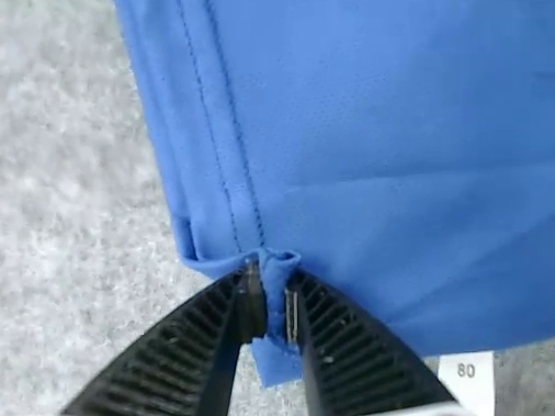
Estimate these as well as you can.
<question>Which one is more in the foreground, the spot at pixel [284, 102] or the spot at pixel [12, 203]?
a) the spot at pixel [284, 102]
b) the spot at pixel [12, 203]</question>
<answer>a</answer>
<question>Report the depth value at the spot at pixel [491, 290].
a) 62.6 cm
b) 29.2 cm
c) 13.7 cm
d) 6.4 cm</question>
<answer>c</answer>
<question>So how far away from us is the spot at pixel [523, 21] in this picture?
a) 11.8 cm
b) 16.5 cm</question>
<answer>a</answer>
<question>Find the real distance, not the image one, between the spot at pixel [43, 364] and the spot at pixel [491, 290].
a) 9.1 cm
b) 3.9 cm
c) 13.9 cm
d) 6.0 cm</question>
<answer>c</answer>
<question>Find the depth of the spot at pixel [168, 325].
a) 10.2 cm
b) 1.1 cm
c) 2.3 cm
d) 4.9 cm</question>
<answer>a</answer>
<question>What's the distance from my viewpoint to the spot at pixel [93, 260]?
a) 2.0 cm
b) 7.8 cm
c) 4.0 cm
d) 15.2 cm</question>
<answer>d</answer>
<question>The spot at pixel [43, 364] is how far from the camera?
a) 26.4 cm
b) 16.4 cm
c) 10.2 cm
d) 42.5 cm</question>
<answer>b</answer>
